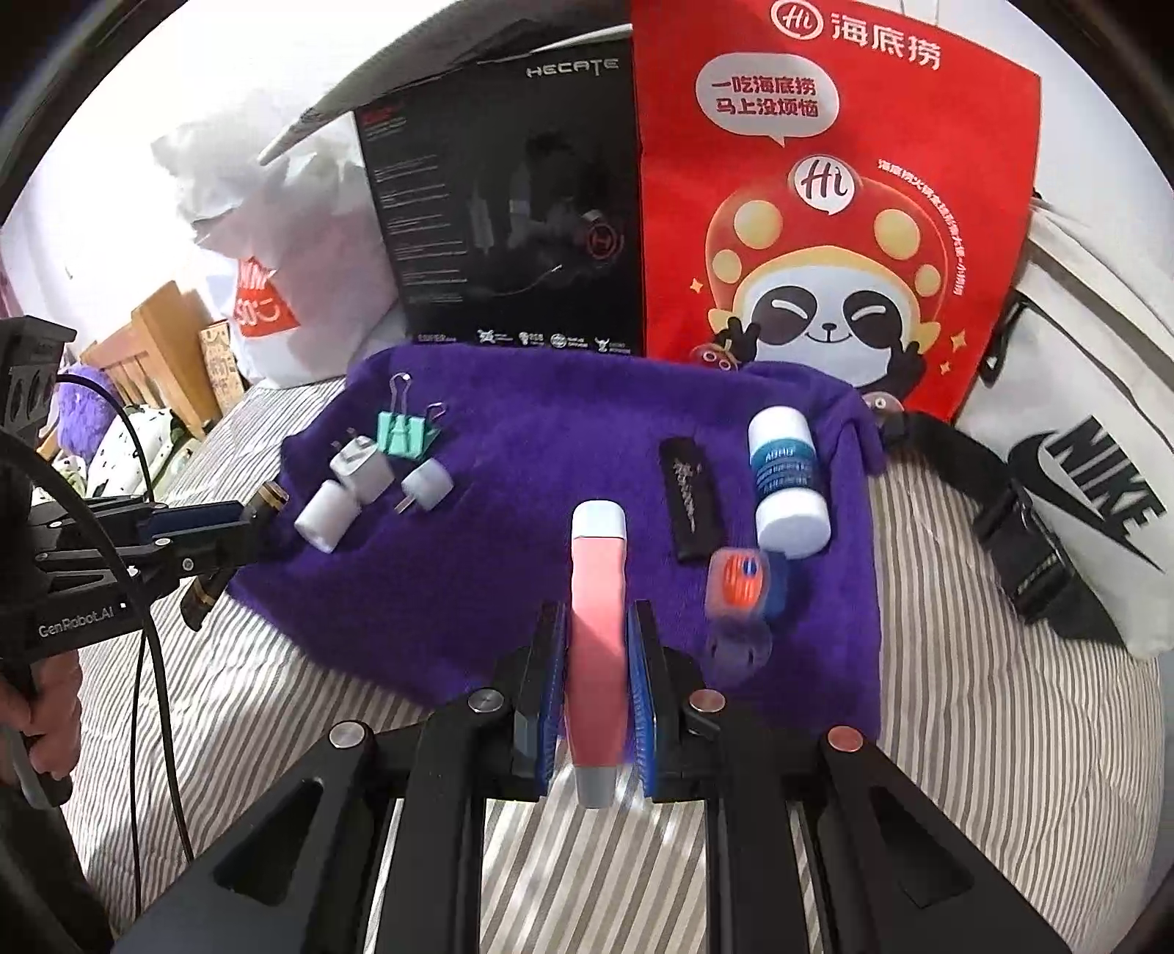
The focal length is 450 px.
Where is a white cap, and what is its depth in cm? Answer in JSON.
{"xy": [599, 521], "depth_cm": 13.4}
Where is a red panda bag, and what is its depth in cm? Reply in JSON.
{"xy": [829, 221], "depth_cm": 18.4}
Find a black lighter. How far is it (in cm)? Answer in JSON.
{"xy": [686, 500], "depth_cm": 22.2}
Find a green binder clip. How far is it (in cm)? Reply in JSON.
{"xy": [403, 434], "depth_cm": 26.9}
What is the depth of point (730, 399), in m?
0.25
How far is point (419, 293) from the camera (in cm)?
32.4
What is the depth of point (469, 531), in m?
0.23
